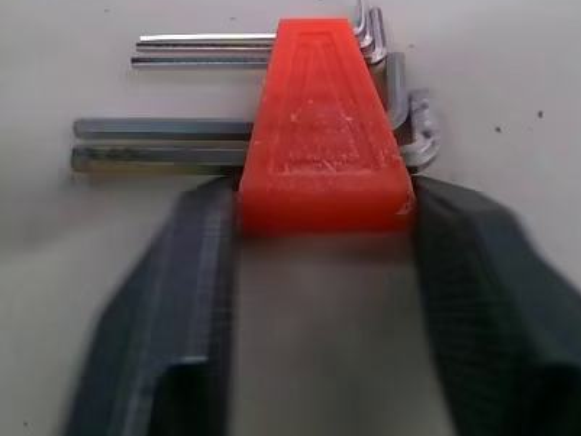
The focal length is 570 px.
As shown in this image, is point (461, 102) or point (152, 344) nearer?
point (152, 344)

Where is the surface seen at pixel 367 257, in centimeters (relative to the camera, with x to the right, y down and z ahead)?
(1.3, 0.6, 10.0)

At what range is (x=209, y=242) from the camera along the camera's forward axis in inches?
2.91

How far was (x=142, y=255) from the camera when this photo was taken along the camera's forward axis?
74mm

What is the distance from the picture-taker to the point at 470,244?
0.074 m

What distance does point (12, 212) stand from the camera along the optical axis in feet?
0.321

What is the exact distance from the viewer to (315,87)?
99 millimetres

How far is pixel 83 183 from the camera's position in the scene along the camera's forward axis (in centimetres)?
10.2

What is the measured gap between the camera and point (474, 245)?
0.074m

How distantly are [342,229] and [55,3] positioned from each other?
0.084m

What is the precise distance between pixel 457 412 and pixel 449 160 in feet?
0.166

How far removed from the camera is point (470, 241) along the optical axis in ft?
0.245

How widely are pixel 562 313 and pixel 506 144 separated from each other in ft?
0.171

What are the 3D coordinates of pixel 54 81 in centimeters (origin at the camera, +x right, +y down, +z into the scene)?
(-4.8, -2.8, 11.1)

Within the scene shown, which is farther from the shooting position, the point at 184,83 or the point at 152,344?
the point at 184,83

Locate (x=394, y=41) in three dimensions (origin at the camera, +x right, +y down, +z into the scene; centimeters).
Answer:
(2.2, -3.8, 12.1)

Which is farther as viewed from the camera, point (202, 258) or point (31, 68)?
point (31, 68)

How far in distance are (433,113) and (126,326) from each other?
0.075m

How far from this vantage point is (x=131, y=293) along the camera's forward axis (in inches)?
2.67

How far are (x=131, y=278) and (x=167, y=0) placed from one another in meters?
0.078

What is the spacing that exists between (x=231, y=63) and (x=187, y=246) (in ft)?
0.180
